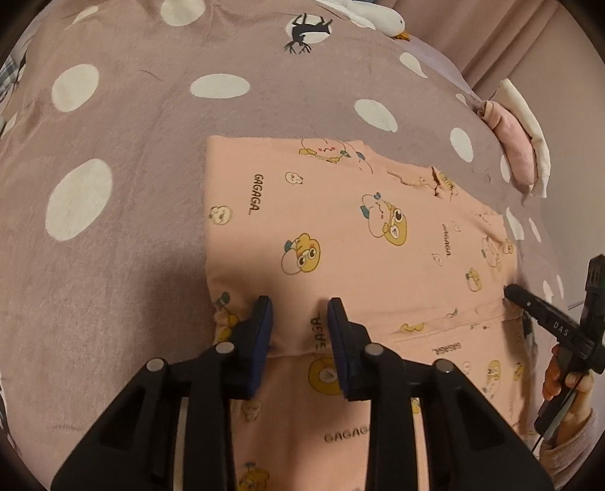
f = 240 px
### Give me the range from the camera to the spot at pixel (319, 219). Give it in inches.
about 5.8 in

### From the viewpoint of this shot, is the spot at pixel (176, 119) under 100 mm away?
no

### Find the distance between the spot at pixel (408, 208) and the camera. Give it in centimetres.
about 18.7 cm

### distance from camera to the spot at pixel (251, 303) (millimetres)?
about 114 mm

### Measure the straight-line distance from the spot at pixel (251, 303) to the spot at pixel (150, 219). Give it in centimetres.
about 8.2 cm

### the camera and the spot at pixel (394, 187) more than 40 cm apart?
no

